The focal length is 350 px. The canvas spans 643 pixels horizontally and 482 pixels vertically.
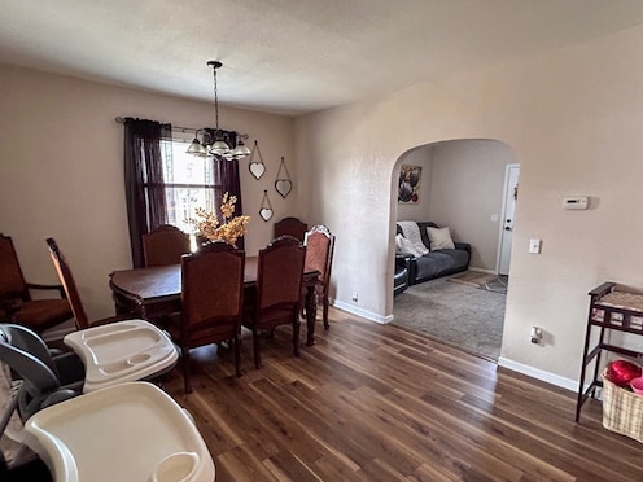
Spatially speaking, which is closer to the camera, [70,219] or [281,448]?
[281,448]

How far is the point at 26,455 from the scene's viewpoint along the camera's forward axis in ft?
3.63

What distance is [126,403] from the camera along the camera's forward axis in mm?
1134

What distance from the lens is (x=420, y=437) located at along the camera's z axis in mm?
2084

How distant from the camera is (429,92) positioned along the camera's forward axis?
3.40 m

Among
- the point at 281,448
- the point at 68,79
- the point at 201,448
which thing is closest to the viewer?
the point at 201,448

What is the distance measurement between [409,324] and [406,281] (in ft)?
5.04

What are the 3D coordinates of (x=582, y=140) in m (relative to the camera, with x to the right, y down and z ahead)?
(1.81, -0.69, 2.51)

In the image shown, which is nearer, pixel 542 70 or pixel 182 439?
pixel 182 439

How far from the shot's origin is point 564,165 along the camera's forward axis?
2604 millimetres

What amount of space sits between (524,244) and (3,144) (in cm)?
448

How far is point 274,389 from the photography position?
2606mm

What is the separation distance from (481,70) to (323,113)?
2.05 meters

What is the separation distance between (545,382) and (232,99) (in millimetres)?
4115

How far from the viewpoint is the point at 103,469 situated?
89 cm

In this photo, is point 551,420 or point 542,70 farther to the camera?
point 542,70

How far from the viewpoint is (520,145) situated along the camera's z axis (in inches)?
111

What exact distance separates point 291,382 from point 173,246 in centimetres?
189

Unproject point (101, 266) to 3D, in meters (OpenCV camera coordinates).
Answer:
(-2.28, 0.28, 3.66)

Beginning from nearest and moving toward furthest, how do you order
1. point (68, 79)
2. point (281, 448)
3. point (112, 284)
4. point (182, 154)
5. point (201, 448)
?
point (201, 448) → point (281, 448) → point (112, 284) → point (68, 79) → point (182, 154)

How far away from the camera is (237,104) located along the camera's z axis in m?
4.38

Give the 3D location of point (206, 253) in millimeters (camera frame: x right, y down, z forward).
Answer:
(-788, 93, 2428)

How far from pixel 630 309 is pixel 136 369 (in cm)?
261
